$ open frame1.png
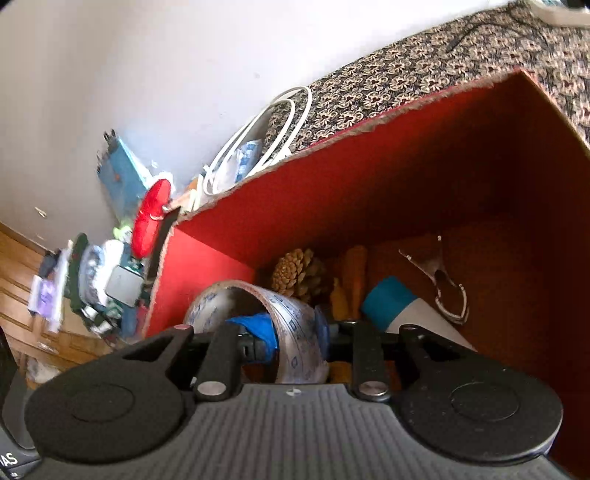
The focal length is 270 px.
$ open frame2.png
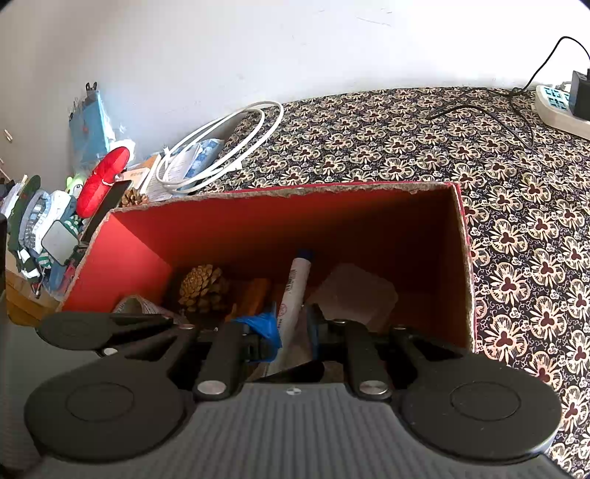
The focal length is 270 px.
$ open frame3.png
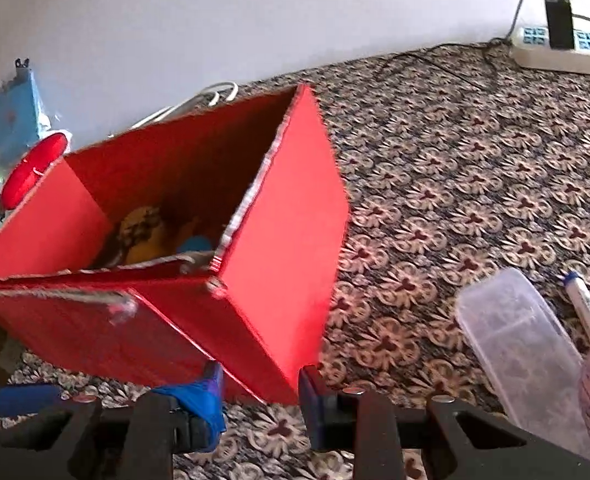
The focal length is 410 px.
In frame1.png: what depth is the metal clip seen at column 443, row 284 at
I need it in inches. Its depth is about 7.1 inches.
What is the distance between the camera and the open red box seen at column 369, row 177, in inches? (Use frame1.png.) The open red box seen at column 369, row 177 sits about 6.6 inches away.
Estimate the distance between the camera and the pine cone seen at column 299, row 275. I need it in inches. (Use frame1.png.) 9.1 inches, roughly.
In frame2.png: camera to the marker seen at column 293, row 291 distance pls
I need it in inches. About 6.9 inches from the camera.
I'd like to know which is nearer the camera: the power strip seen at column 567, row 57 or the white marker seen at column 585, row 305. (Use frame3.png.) The closer one is the white marker.
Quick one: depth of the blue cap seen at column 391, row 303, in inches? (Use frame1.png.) The blue cap seen at column 391, row 303 sits about 7.3 inches away.
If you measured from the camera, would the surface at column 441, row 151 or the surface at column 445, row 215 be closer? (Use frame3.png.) It's the surface at column 445, row 215.
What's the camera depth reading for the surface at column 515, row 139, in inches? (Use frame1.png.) 4.5 inches.
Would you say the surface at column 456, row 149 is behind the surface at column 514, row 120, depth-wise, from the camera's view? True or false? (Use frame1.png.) True.
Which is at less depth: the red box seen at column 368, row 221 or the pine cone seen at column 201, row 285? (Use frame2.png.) The red box, by the look of it.
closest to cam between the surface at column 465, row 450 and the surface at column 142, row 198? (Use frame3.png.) Pretty sure it's the surface at column 465, row 450.
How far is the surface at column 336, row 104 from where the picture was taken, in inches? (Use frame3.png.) 20.6 inches.
